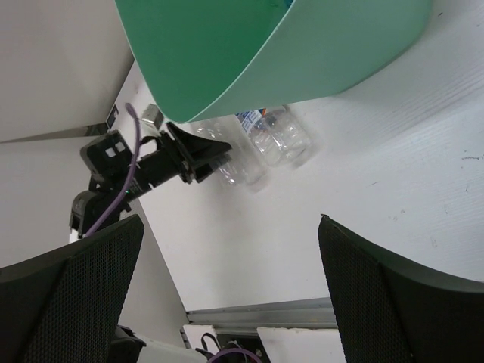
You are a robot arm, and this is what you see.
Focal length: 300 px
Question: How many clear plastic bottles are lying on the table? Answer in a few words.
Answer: Two bottles

Question: 100 mm forward along the gripper axis — would that still leave it short of the bin @ (x=302, y=53)? Format: JSON
Answer: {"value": true}

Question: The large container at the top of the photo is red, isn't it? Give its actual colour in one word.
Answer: Green

Question: The bin @ (x=302, y=53), relative to the gripper: left side or right side? Format: JSON
Answer: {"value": "right"}

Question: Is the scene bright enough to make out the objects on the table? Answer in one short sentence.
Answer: Yes, the light is a little dim but the objects can be made out.

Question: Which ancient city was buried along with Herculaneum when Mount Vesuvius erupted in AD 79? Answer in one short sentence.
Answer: The city of Pompeii was buried in that eruption.

